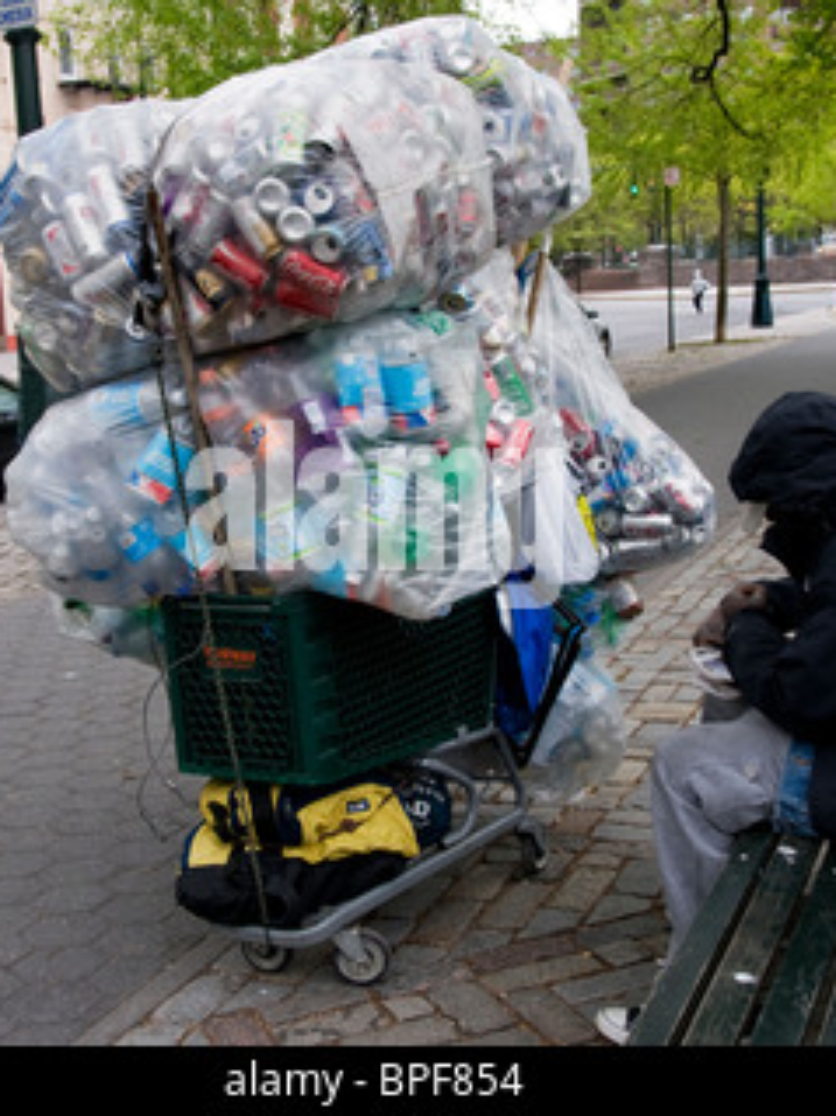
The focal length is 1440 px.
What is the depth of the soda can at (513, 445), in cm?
385.2
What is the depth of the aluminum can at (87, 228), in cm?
334.8
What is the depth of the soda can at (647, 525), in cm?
425.4
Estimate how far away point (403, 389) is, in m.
3.410
